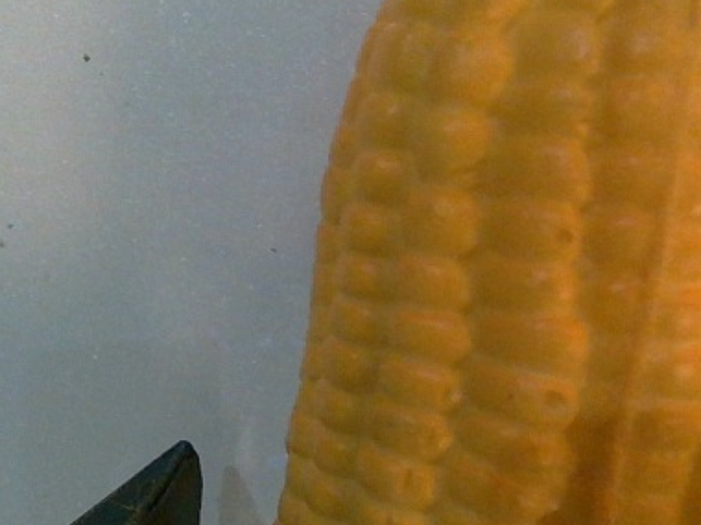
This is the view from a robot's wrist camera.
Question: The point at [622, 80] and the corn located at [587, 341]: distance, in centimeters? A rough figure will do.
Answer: 2 cm

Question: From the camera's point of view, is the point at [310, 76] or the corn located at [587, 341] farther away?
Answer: The point at [310, 76]

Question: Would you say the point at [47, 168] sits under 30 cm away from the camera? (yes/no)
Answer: Yes

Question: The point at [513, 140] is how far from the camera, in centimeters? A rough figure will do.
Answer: 6 cm

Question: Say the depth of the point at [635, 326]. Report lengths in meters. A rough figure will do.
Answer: 0.06 m

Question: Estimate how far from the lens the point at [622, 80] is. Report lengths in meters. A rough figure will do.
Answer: 0.06 m

